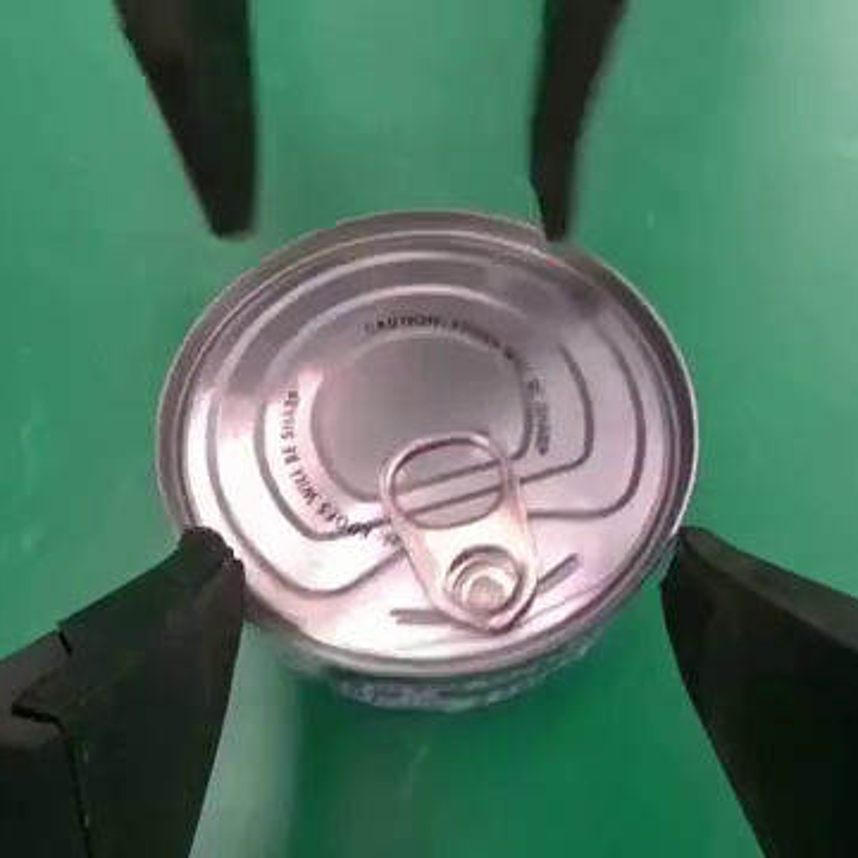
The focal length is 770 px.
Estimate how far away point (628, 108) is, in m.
0.204
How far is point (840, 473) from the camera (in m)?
0.150
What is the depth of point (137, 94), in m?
0.219
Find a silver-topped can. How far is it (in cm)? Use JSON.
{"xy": [430, 415], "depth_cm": 12.3}
